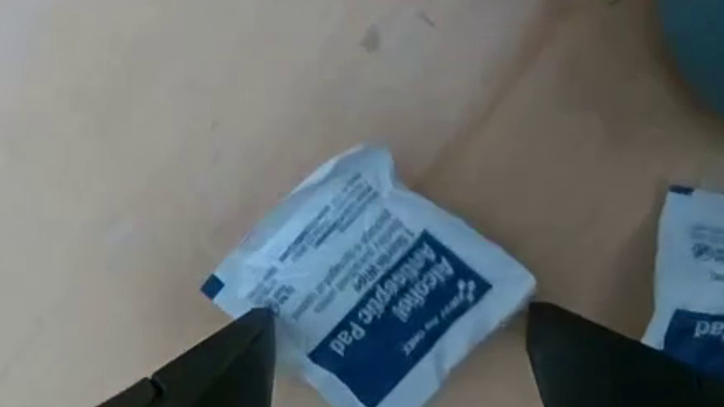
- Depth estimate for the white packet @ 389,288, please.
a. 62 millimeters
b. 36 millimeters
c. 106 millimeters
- c. 106 millimeters
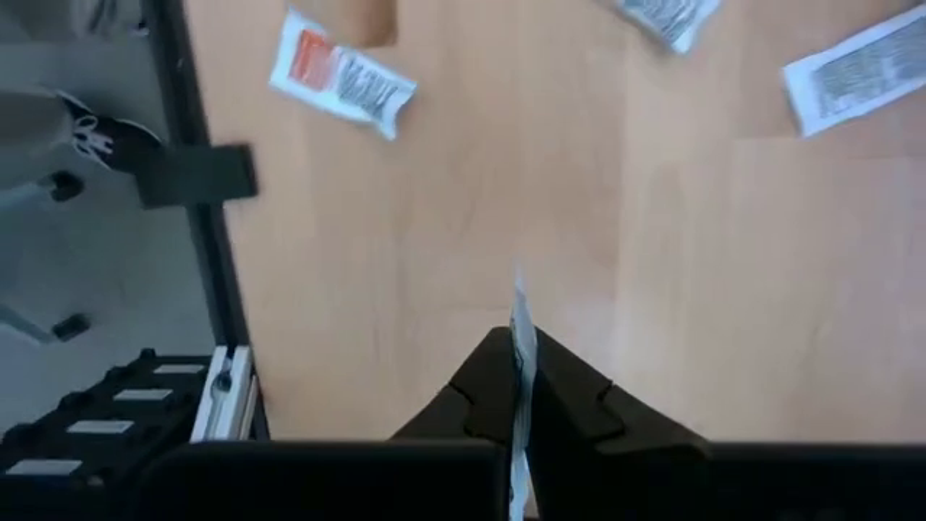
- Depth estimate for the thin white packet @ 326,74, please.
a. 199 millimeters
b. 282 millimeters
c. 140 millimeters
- a. 199 millimeters
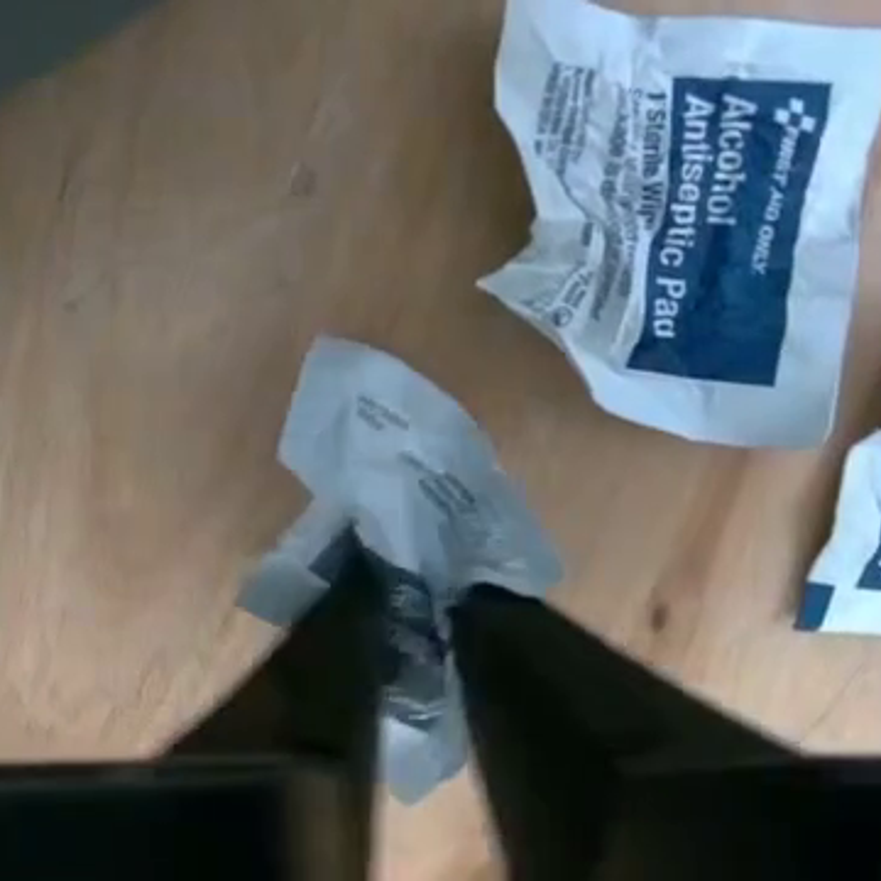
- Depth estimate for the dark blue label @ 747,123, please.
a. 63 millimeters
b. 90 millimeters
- b. 90 millimeters
